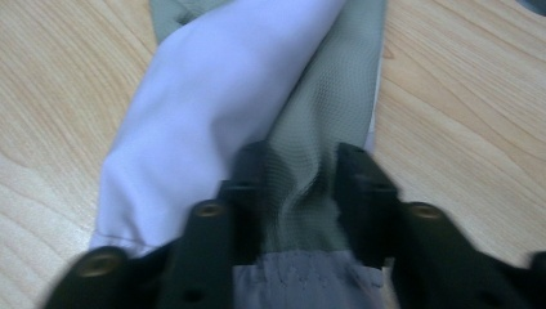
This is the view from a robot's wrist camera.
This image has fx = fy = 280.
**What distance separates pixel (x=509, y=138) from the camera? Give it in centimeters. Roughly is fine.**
13

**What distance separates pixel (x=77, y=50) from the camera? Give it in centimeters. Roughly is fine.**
14

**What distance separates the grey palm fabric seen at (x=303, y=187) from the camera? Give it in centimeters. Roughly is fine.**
10

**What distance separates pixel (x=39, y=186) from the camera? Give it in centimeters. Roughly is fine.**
12

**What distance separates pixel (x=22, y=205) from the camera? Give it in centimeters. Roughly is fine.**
12

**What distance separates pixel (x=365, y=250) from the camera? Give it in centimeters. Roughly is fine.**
7

